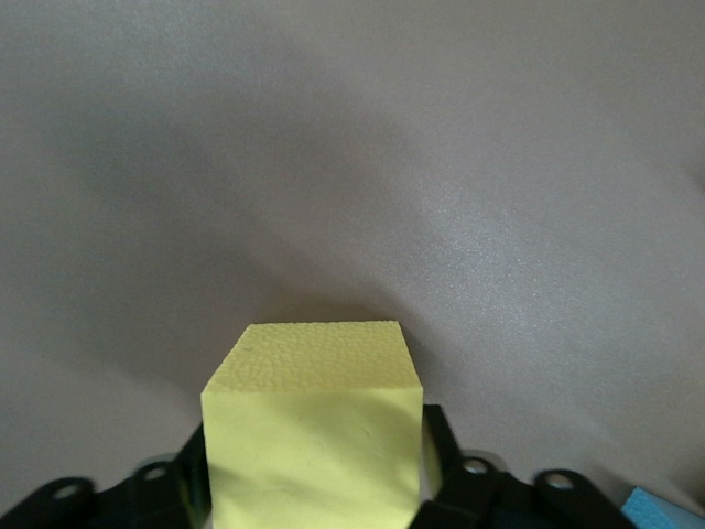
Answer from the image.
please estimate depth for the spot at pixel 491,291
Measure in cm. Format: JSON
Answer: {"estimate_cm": 17.0}
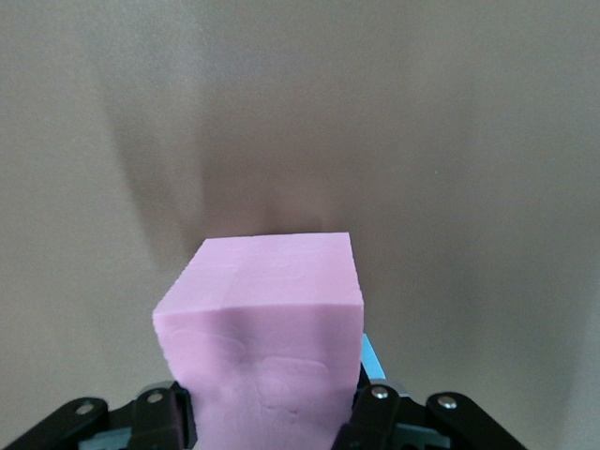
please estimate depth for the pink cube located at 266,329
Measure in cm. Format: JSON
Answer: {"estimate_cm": 10.4}
